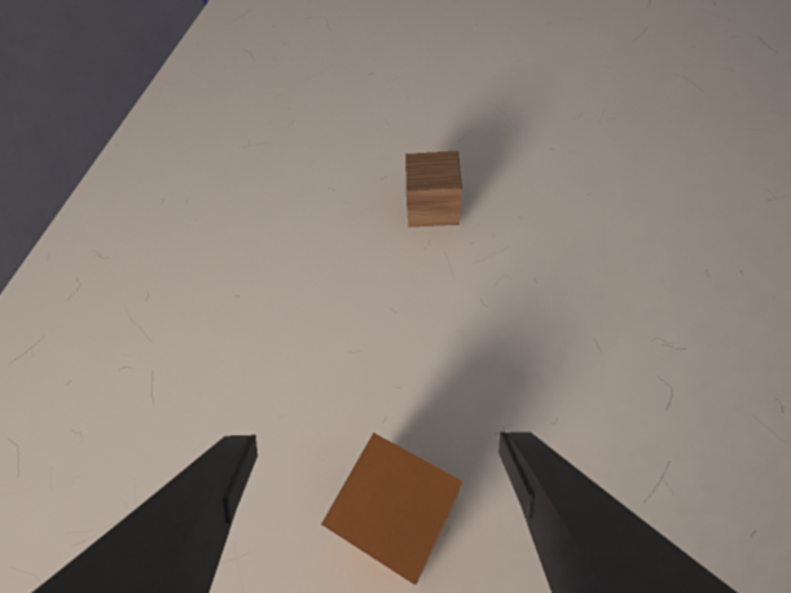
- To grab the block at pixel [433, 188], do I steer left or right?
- Going by the photo, right.
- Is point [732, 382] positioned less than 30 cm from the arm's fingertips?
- Yep.
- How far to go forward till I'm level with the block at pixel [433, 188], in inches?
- Close to 7.7 in.
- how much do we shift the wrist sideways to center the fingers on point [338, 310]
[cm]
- It comes to 2.2 cm to the left.
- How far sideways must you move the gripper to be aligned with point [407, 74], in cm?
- Best guess: 2.5 cm to the right.
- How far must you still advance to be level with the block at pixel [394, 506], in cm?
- 6.6 cm in the pointing direction.
